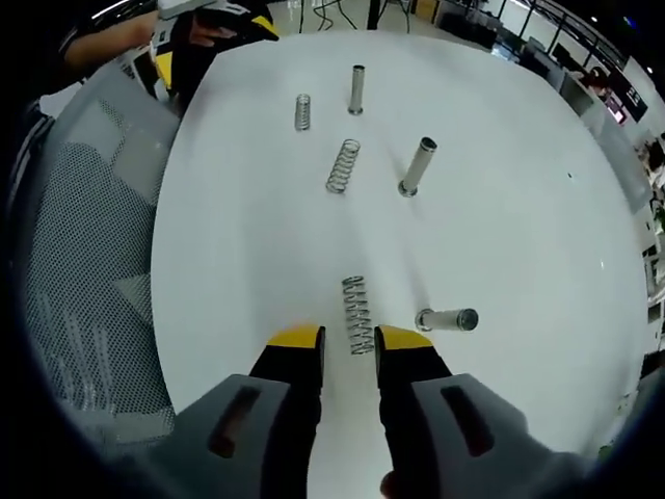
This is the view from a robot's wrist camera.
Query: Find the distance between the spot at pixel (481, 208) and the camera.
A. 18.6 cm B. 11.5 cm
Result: A.
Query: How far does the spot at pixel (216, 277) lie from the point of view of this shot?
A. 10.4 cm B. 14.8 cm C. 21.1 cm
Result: B.
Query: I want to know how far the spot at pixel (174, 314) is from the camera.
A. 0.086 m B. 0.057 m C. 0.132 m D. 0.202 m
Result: C.
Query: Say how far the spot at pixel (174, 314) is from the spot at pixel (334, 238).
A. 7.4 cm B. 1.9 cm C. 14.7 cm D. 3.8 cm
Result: C.
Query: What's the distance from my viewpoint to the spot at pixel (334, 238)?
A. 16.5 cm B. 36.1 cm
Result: A.
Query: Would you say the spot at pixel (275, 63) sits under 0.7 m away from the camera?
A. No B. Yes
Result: B.
